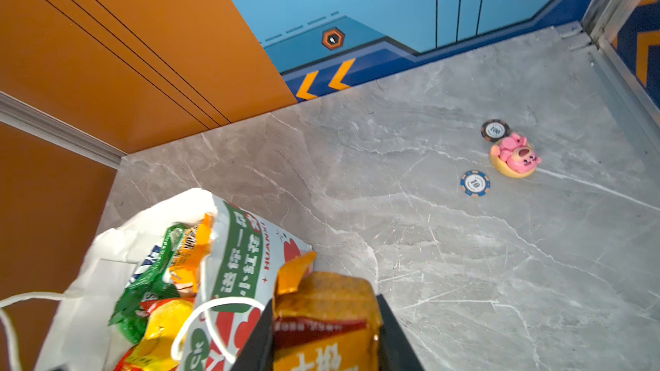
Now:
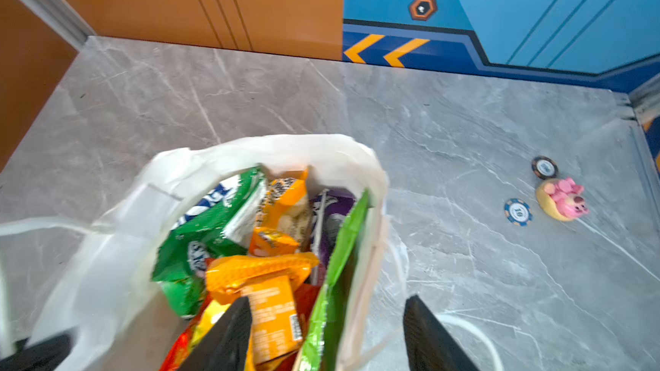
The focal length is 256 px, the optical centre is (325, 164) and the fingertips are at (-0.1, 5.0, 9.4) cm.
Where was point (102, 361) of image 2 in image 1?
out of view
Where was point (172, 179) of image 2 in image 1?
[119, 251]
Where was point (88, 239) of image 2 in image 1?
[63, 303]
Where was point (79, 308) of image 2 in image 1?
[67, 351]
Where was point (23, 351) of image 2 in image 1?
out of view
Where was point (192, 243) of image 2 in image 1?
[146, 294]
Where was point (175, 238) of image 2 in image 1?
[130, 293]
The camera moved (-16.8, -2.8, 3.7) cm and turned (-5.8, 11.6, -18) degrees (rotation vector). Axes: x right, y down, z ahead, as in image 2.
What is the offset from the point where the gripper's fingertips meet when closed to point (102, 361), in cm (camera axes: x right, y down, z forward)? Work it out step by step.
In image 1: out of view, so can't triangulate
Estimated depth ~ 17.1 cm
Right of the camera ~ -14.9 cm
Down from the camera ~ 12.4 cm
From the fingertips = (right, down, depth) - fingertips = (-14.9, 12.4, 17.1) - (-0.1, 5.0, 9.4) = (-14.8, 7.4, 7.7) cm
Would closing now pinch that exact spot? no
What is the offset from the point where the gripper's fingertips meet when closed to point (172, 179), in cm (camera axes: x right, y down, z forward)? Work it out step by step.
In image 1: (119, 251)
Lens distortion: small
Corrected for the turn = (119, 251) rotated by (5.8, -11.6, 18) degrees = (3, 149)
Shift in x = 3 - 172 = -169 px
Pixels from centre = 3 - 325 = -322 px
Depth = (focal length * move right - pixels from centre * move ahead) / shift = (256 * (-16.8) - (-322) * 3.7) / (-169) = (-4300.8 - (-1191.4)) / (-169) = -3109.4 / (-169) = 18.4 cm
Right of the camera = (x - centre x) * depth / focal length = (172 - 325) * 18.4 / 256 = -11.0 cm
Down from the camera = (y - centre y) * depth / focal length = (179 - 164) * 18.4 / 256 = 1.1 cm
From the fingertips = (right, down, depth) - fingertips = (-11.0, 1.1, 18.4) - (-0.1, 5.0, 9.4) = (-10.9, -3.9, 9.0) cm
Would closing now pinch that exact spot? no
